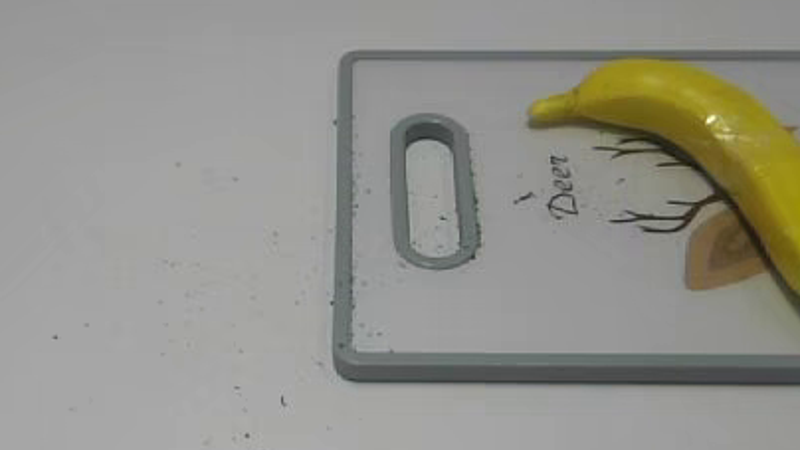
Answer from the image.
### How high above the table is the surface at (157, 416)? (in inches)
0.0 inches

